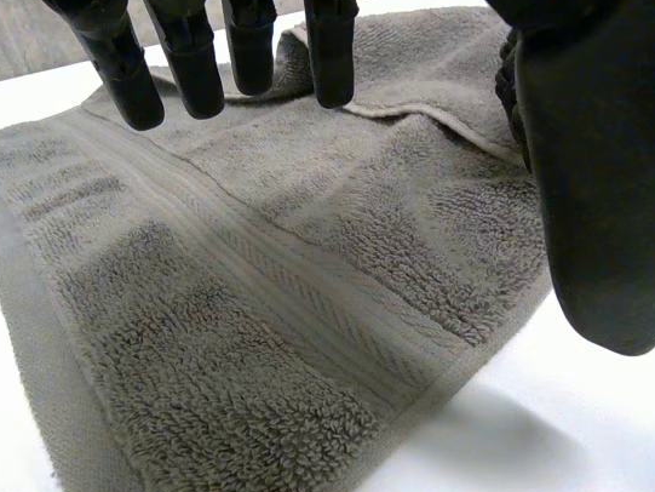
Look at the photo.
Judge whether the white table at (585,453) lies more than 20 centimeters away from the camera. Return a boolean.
false
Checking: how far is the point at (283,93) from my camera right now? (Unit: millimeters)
Looks like 331 millimeters.
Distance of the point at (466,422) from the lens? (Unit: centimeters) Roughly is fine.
I'd say 12 centimeters.
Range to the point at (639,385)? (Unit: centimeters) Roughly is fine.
About 13 centimeters from the camera.
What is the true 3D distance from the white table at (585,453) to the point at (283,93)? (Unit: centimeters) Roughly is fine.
Straight line: 28 centimeters.
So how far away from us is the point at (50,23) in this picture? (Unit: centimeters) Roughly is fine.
Approximately 61 centimeters.
